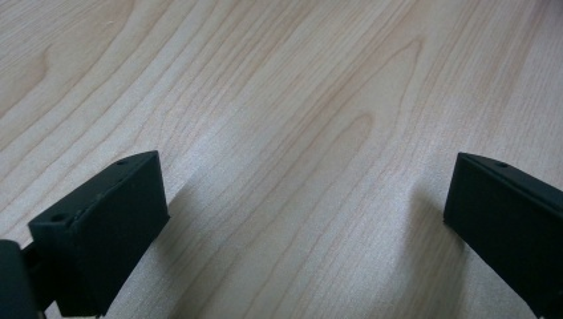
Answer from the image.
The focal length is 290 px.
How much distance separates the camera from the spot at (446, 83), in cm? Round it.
12 cm or so.

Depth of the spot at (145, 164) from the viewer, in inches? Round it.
It's 3 in away.

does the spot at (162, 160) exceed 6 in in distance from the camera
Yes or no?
No.

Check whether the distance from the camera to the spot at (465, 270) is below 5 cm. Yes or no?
No.

